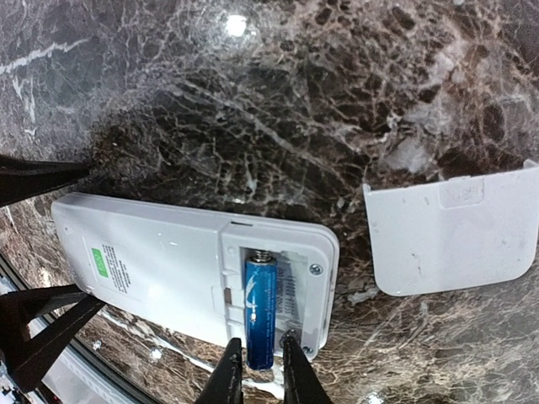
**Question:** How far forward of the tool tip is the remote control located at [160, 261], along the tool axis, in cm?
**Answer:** approx. 1.8 cm

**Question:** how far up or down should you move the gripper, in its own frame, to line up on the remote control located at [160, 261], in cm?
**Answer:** 2.5 cm up

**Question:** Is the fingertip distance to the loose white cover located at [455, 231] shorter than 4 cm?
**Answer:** nope

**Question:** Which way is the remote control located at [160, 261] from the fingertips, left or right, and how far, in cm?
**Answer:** 3.7 cm left

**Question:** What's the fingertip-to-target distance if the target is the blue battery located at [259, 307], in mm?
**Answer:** approx. 19 mm

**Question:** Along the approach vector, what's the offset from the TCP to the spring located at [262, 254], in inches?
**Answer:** approx. 0.4 in

